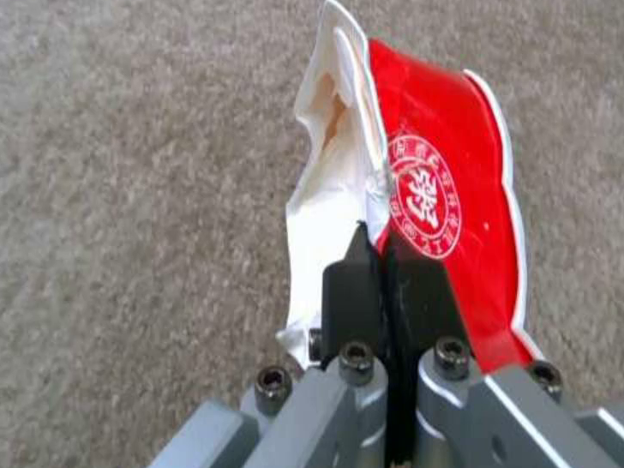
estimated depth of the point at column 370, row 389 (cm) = 8.9
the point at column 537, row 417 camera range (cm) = 7.0
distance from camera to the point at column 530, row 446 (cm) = 6.8
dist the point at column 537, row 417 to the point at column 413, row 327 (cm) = 3.6
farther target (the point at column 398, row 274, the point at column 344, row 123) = point at column 344, row 123
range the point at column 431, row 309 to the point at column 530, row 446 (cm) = 4.1
